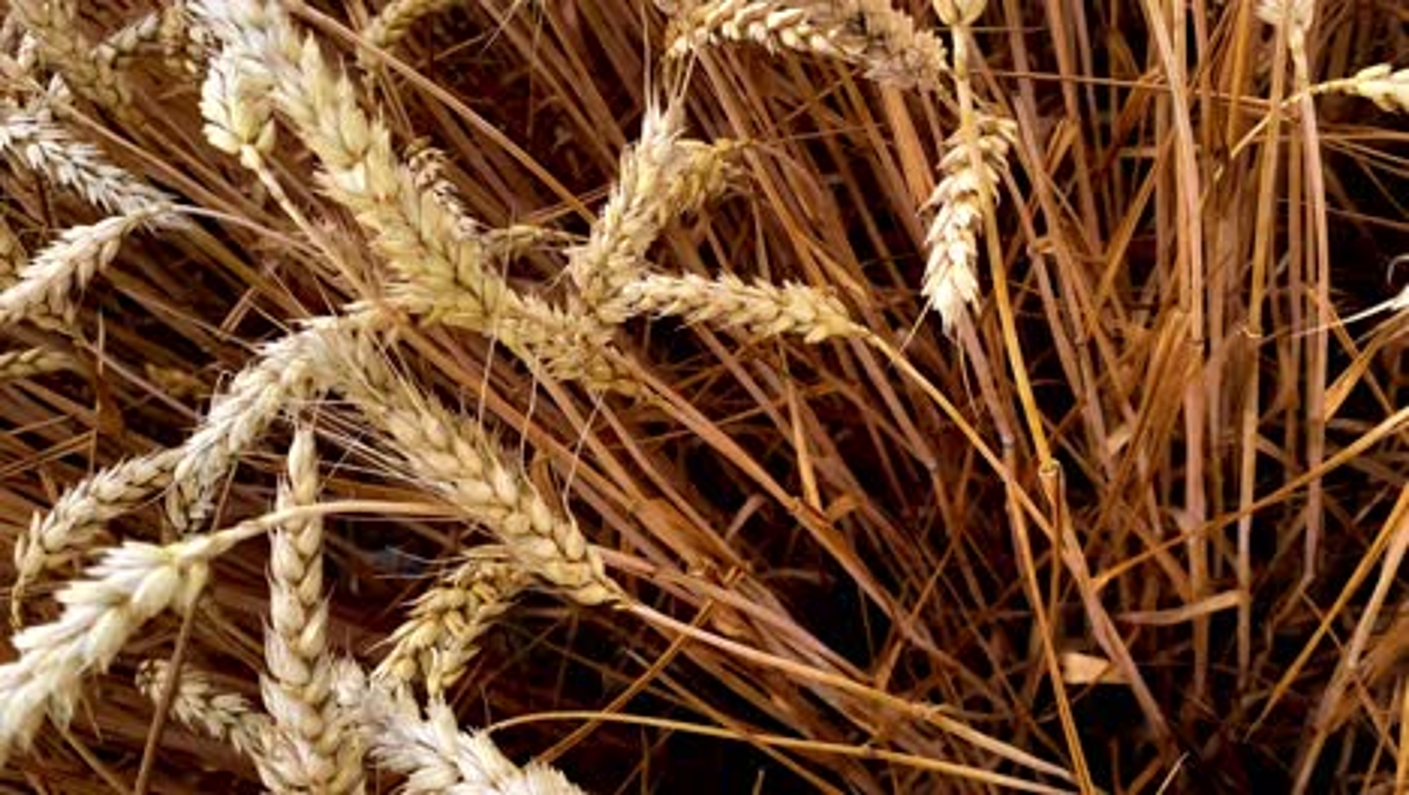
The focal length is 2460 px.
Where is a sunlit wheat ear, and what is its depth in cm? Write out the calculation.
Pixel: (471, 474)
Opposite edges: (323, 338), (621, 600)
Size in pixels = sqrt((621 - 323)**2 + (600 - 338)**2) = 397 px
True size ~ 8.5 cm
Depth = focal length * true size / size in pixels = 2460 * 8.5 / 397 = 52.7 cm
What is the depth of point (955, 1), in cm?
50.9
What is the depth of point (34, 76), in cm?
72.4
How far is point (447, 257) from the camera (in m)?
0.526
